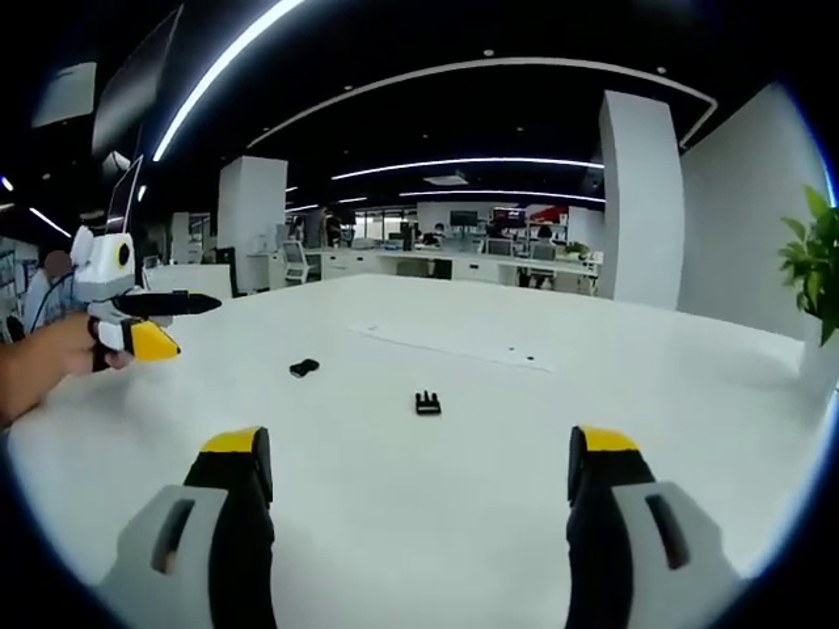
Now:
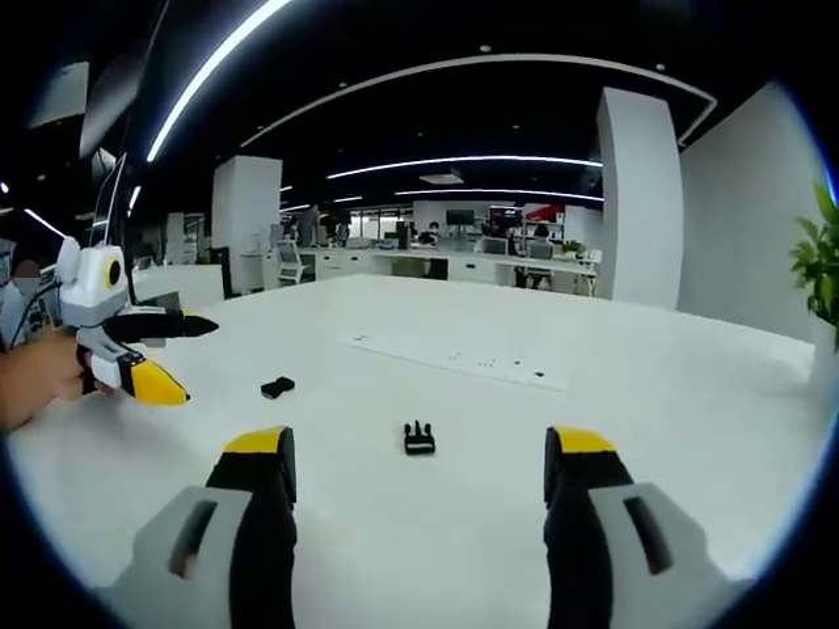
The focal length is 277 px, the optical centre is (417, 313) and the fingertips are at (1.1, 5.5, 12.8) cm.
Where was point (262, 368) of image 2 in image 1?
[282, 354]
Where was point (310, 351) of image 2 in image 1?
[324, 340]
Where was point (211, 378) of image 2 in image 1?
[228, 364]
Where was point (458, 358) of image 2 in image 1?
[462, 347]
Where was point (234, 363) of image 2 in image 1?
[250, 350]
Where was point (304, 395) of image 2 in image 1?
[325, 376]
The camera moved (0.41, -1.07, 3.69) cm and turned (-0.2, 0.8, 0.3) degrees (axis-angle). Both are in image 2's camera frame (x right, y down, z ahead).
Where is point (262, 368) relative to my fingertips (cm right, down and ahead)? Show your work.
Match in image 1: (282, 354)
Lens distortion: too large to triangulate
Estimated depth ≈ 26.3 cm
Right of the camera ≈ -16.8 cm
Down from the camera ≈ 6.0 cm
Offset = (right, down, depth) - fingertips = (-16.8, 6.0, 26.3) - (1.1, 5.5, 12.8) = (-17.9, 0.5, 13.5) cm
Would the fingertips close on that exact spot? no
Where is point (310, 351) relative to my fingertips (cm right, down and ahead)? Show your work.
Match in image 1: (324, 340)
Lens distortion: too large to triangulate
Estimated depth ≈ 31.4 cm
Right of the camera ≈ -12.9 cm
Down from the camera ≈ 4.6 cm
Offset = (right, down, depth) - fingertips = (-12.9, 4.6, 31.4) - (1.1, 5.5, 12.8) = (-14.0, -0.9, 18.6) cm
Would the fingertips close on that exact spot? no
